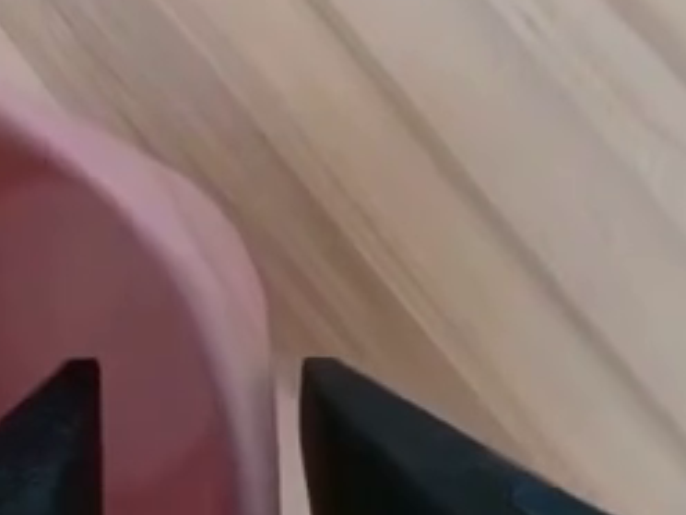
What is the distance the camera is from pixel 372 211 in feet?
0.574

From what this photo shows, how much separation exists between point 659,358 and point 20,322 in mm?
116

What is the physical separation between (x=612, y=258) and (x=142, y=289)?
0.084m

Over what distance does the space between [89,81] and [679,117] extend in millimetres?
106

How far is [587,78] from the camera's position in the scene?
172 millimetres

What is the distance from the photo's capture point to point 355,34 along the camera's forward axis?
0.172 m

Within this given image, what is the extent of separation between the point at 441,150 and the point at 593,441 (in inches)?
2.34

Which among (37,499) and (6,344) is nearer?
(37,499)

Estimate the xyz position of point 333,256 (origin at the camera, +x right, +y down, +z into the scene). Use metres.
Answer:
(-0.003, 0.000, 0.176)

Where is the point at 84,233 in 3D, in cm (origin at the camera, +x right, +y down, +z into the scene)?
(-4.8, -0.4, 16.2)

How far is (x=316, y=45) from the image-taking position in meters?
0.172

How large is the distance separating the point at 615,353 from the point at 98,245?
9.5cm

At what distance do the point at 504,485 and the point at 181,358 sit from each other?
99 millimetres

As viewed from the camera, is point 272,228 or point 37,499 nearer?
point 37,499

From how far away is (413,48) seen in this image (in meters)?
0.172

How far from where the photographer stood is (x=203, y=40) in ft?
0.564

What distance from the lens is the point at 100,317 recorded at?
165 mm

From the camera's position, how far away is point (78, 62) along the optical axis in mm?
172

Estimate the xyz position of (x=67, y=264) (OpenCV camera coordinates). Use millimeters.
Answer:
(-51, 1, 163)

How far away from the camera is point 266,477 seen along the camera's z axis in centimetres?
8.6
